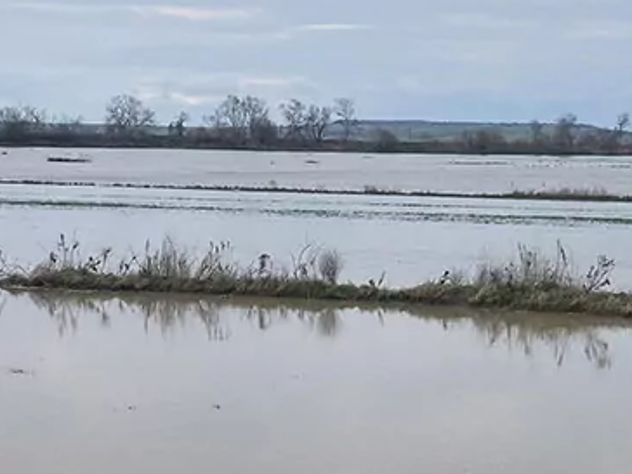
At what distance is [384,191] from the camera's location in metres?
54.9

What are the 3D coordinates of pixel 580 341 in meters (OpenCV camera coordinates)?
(3.50, 1.38, 19.41)

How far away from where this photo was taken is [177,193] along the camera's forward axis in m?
52.2

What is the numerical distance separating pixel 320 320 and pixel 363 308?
4.77 feet

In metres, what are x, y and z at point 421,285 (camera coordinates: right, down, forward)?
(1.70, 0.78, 23.80)

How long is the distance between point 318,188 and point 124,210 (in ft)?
52.4

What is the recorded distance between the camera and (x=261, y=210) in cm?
4290

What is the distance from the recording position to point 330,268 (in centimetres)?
2374

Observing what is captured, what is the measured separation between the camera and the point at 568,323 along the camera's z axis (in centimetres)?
2104

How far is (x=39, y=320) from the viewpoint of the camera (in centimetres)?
2059

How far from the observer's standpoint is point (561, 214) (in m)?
43.5

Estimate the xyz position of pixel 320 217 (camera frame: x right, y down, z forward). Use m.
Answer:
(0.13, -0.53, 40.99)

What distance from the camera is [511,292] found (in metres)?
22.5

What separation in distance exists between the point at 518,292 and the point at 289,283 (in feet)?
11.9

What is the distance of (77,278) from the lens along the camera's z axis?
24157mm
